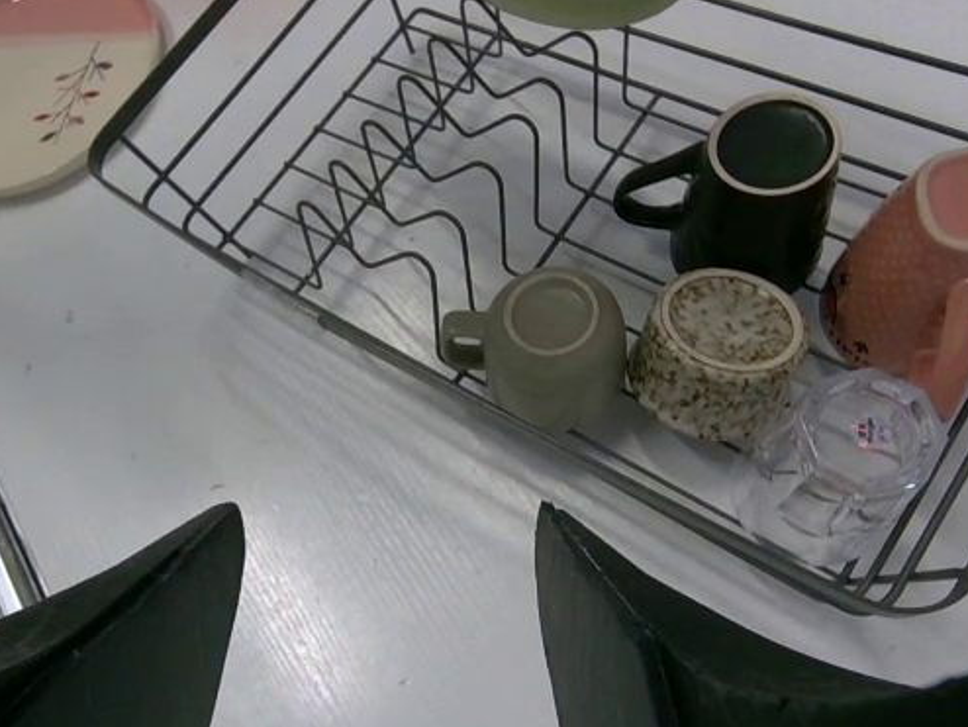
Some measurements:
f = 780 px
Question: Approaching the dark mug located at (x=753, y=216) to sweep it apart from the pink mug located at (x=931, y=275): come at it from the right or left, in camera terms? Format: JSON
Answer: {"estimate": "right"}

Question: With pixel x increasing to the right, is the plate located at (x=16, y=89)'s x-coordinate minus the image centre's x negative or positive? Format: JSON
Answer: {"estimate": "negative"}

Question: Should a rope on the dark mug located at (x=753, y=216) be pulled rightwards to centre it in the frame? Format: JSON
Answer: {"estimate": "no"}

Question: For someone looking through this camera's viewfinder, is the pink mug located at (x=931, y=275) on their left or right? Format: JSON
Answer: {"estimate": "right"}

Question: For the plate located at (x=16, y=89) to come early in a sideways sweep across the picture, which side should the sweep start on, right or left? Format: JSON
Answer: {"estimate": "left"}

